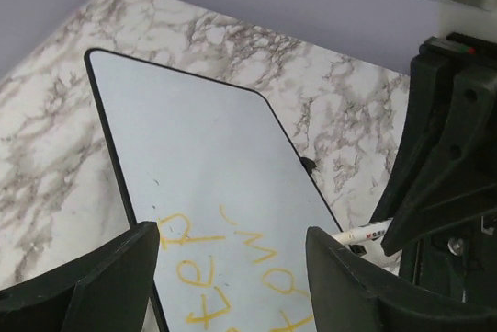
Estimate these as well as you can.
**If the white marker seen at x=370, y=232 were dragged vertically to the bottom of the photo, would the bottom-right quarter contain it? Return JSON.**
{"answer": "yes"}

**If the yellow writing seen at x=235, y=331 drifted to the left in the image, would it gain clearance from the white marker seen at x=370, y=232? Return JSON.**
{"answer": "yes"}

